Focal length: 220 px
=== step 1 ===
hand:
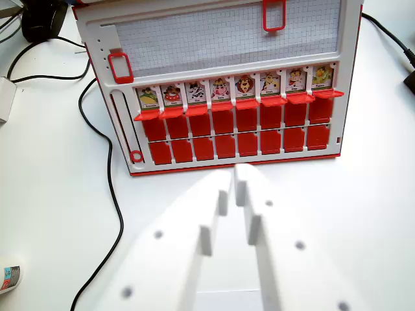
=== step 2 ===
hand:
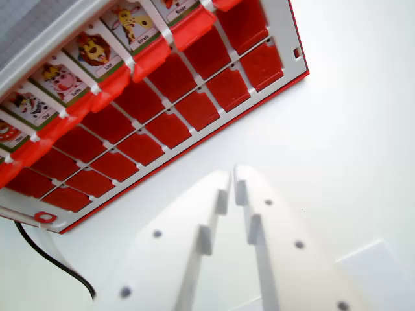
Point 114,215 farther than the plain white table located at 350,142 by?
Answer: 4.8cm.
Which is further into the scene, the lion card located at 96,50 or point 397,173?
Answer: Point 397,173.
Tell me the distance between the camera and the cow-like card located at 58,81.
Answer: 14.8cm.
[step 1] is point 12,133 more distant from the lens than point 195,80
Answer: Yes.
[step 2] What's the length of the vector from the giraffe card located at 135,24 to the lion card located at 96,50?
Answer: 3.0cm.
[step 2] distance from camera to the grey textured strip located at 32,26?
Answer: 12.3cm.
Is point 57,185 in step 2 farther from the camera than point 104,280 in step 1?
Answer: No.
